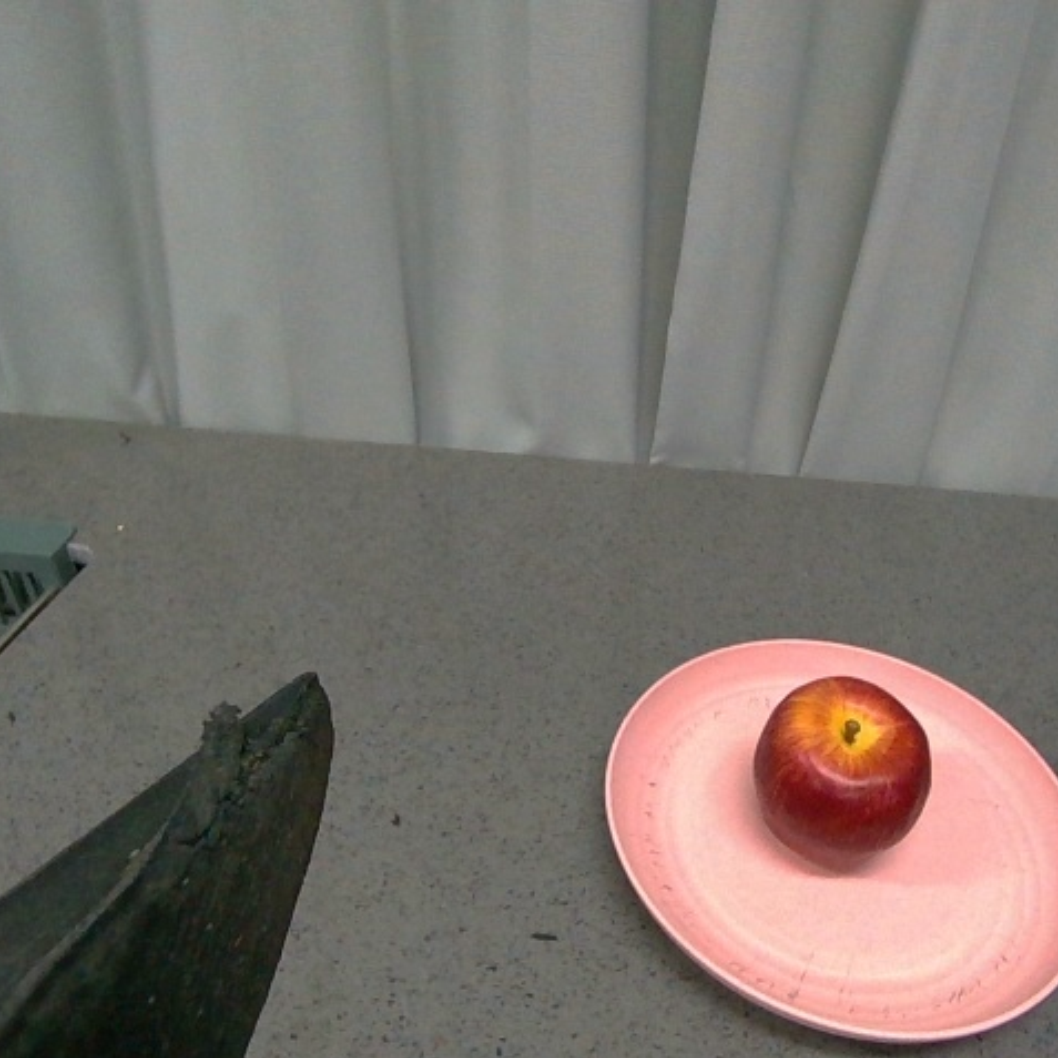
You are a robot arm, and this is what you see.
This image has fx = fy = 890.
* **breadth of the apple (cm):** 7.4
